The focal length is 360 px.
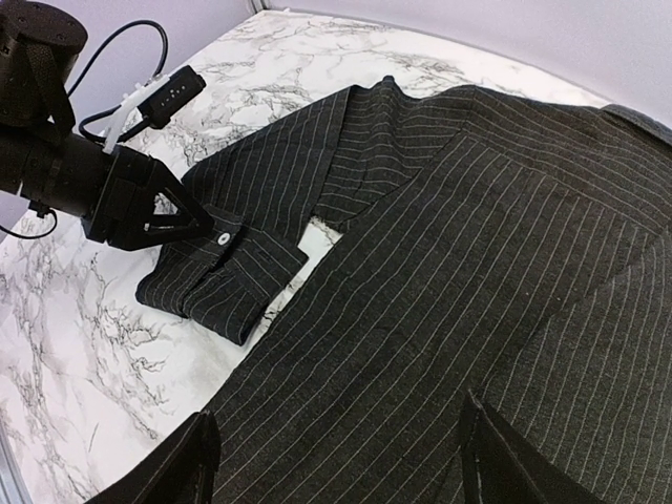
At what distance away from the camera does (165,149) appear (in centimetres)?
40.0

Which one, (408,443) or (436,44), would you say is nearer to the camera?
(408,443)

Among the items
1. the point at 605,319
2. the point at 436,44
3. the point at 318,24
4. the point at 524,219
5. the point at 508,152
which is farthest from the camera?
the point at 318,24

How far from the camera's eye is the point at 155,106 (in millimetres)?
230

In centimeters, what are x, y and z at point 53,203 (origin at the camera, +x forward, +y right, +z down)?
(19.8, -18.9, -3.2)

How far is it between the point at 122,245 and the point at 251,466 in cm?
17.0

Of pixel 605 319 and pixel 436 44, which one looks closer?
pixel 605 319

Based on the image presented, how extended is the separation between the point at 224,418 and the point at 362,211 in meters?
0.182

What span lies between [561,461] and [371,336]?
0.472ft

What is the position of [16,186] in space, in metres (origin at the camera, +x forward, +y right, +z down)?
(0.175, -0.205, -0.041)

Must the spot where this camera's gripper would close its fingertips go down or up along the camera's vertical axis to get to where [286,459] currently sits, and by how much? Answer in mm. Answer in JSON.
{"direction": "down", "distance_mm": 76}

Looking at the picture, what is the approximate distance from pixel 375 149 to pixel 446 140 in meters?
0.065

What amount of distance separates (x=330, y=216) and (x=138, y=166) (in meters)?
0.151

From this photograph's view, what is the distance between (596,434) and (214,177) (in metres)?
0.367

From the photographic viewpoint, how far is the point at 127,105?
0.218 m

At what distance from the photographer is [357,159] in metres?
0.312

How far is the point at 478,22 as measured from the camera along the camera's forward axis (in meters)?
0.376

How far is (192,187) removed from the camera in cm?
33.2

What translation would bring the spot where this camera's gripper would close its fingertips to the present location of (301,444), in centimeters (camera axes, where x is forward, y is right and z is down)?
(10.4, -1.7, 6.7)

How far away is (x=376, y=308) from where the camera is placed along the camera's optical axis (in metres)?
0.231

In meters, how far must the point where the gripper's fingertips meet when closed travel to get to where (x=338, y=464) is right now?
0.125

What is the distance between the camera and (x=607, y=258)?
0.694 feet

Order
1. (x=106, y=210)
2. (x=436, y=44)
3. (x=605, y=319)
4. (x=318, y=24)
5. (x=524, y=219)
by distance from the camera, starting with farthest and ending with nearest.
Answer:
(x=318, y=24)
(x=436, y=44)
(x=524, y=219)
(x=106, y=210)
(x=605, y=319)

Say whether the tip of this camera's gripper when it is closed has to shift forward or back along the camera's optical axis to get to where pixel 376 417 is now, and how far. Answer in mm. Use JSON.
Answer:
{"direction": "forward", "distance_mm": 108}

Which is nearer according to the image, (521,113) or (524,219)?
(524,219)

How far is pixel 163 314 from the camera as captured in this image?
279 millimetres

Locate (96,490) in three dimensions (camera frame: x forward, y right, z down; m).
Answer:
(0.206, -0.188, 0.196)
